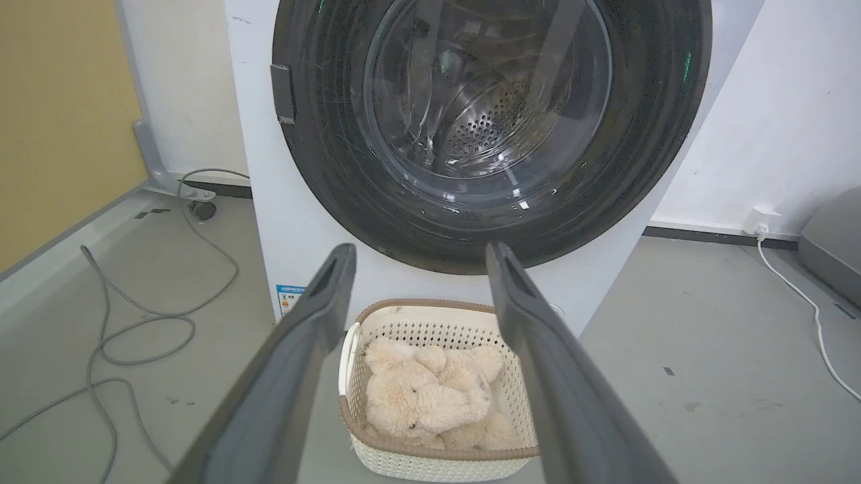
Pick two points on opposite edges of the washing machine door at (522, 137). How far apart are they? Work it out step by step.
Physical size ≈ 49.9 cm
Endpoints: (284, 137), (685, 137)
Size in pixels = 685 - 284 = 401 px
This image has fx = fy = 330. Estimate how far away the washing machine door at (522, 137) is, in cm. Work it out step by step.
Depth = focal length × physical size / size in pixels = 330 × 49.9 / 401 = 41.1 cm
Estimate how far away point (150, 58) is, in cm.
84.0
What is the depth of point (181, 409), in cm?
52.6
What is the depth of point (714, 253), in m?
1.154
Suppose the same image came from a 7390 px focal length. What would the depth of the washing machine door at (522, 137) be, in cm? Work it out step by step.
Depth = focal length × physical size / size in pixels = 7390 × 49.9 / 401 = 919.6 cm
